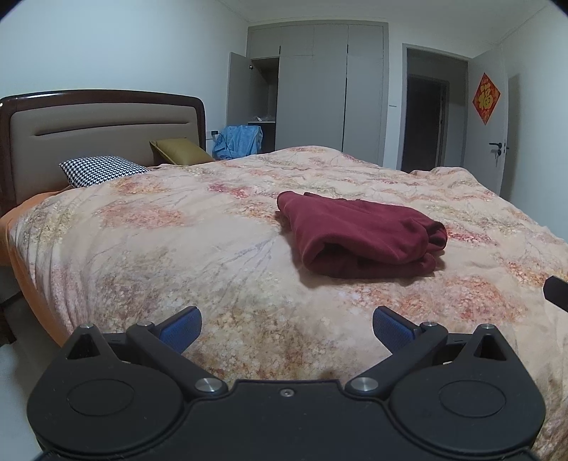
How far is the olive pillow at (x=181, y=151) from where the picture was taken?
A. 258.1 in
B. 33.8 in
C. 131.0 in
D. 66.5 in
D. 66.5 in

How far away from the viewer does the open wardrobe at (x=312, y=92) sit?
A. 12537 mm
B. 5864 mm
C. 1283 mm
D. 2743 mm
D. 2743 mm

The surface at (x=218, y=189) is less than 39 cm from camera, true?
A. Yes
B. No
B. No

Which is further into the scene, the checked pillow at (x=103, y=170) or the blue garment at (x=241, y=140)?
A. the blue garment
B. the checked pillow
A. the blue garment

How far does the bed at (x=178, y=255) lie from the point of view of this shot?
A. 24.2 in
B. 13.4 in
B. 13.4 in

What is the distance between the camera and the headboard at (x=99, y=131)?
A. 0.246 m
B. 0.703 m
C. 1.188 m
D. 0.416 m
C. 1.188 m

